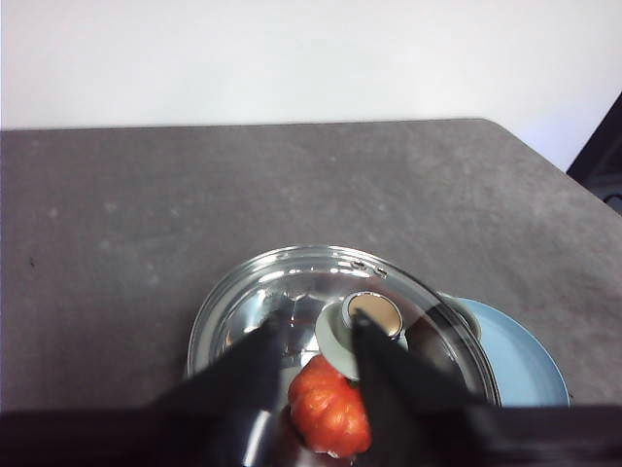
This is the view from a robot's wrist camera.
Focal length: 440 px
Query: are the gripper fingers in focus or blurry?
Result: blurry
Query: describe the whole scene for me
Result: A dark tabletop against a white wall, with a shiny round metal pan or lid near the bottom centre. In or on it are a ribbed orange-red pumpkin-like object and a pale item with a round tan top, and a light blue plate sits partly behind it on the right. Dark, blurry gripper fingers come in from the bottom edge.
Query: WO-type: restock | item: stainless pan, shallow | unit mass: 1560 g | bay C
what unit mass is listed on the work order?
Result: The listed unit mass is 1560 g.
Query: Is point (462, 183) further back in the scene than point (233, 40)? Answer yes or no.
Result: Yes.
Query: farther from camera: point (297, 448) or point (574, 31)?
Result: Point (574, 31).
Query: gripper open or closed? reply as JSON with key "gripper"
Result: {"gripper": "open"}
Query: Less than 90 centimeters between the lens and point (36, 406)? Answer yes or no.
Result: Yes.
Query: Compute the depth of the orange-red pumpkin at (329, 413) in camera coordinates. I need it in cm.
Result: 33.3 centimeters.
